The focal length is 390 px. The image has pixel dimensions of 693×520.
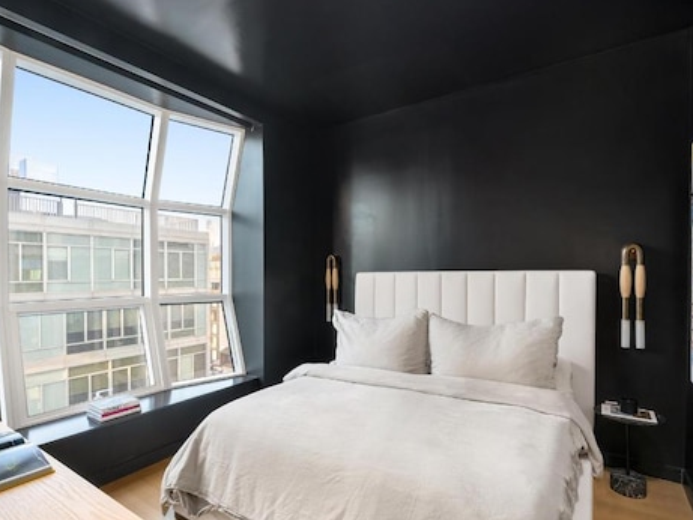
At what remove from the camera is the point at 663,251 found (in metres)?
2.49

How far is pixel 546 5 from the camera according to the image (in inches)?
88.4

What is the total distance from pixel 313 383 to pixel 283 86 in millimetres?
2329

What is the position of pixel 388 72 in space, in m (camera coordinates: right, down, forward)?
(0.31, -1.39, 2.99)

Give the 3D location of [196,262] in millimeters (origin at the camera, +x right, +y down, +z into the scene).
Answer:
(-1363, 30, 3516)

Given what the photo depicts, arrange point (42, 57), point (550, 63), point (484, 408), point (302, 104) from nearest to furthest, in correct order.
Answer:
point (484, 408), point (42, 57), point (550, 63), point (302, 104)

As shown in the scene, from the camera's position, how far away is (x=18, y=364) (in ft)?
7.74

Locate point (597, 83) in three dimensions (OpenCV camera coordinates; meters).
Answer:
(1.73, -1.21, 2.75)

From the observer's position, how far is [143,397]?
2945mm

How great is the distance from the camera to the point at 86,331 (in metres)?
2.75

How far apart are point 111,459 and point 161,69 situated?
8.51 feet

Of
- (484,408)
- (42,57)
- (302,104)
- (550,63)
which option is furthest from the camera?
(302,104)

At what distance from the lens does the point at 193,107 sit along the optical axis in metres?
3.08

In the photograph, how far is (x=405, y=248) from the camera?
11.5 ft

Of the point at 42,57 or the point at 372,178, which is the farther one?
the point at 372,178

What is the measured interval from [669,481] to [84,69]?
14.8 ft

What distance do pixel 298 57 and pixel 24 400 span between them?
9.34 ft

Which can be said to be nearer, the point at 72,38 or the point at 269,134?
the point at 72,38

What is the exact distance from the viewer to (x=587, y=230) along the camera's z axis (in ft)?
9.01

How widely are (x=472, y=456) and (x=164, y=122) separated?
10.4 ft

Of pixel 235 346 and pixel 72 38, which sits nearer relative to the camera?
pixel 72 38

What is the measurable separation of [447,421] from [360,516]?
62 cm

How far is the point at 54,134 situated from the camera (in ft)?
8.63
